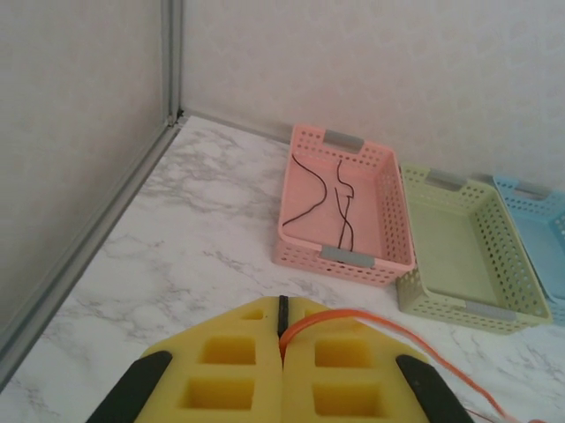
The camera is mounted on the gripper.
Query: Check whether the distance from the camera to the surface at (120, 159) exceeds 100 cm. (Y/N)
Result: N
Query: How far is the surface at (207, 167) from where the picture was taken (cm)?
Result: Approximately 65.5 cm.
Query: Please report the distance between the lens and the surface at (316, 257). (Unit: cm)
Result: Somewhere near 51.2 cm.
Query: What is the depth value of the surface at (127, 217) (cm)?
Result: Estimated at 54.3 cm.
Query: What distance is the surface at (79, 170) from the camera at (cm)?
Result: I'd estimate 49.4 cm.
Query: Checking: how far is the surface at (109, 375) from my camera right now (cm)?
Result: Estimated at 39.8 cm.
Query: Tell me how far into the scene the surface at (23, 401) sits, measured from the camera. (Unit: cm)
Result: 36.5 cm from the camera.
